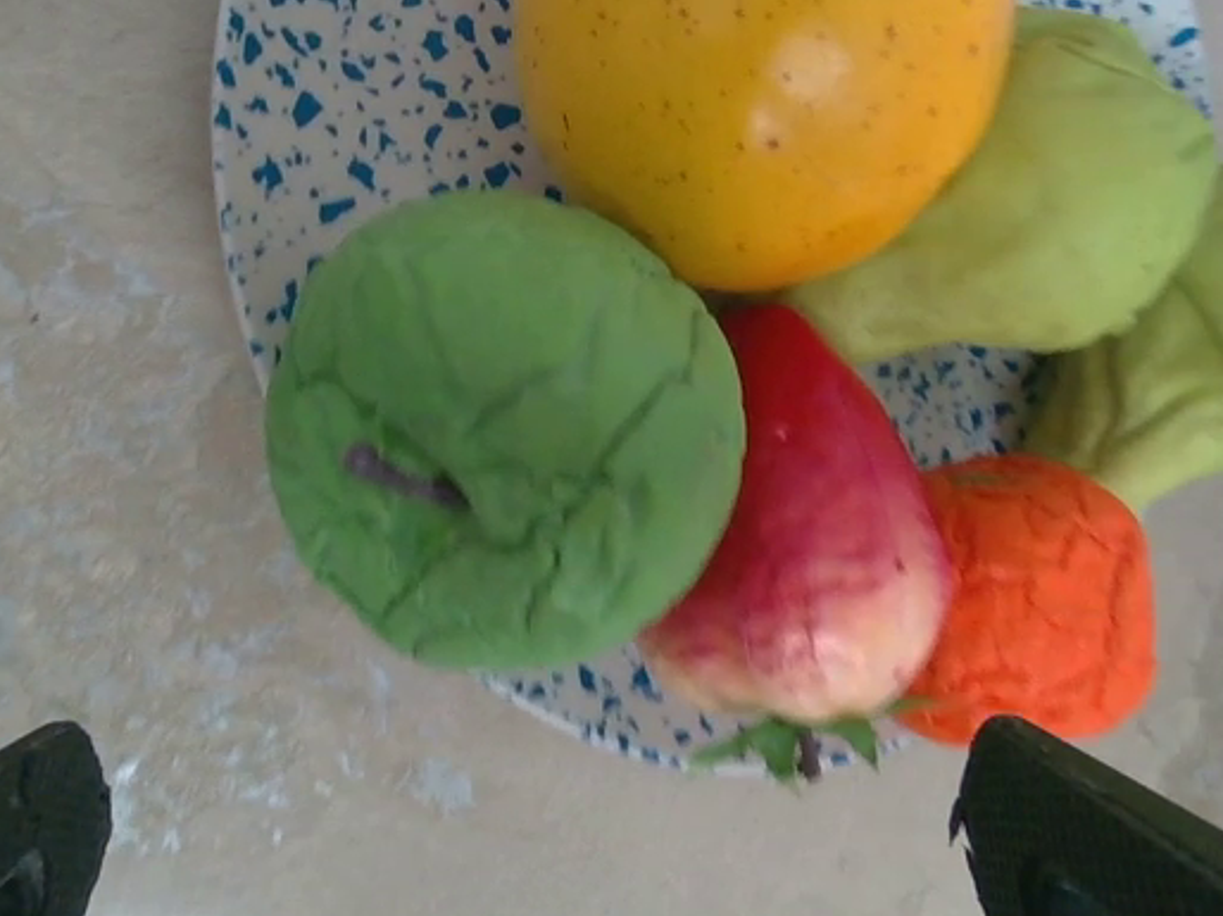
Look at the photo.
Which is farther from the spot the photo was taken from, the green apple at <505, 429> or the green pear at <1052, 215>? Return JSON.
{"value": "green pear"}
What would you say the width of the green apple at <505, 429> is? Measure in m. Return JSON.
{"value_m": 0.064}
